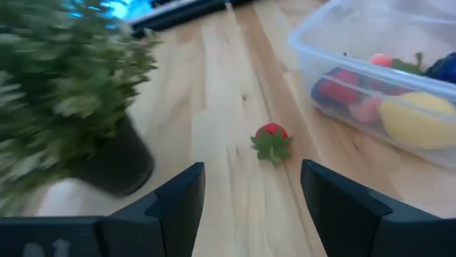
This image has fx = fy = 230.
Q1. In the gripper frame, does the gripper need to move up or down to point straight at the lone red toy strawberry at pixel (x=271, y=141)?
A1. down

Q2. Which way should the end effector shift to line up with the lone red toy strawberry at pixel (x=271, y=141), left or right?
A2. right

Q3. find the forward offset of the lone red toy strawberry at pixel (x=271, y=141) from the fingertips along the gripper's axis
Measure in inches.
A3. approximately 3.8 inches

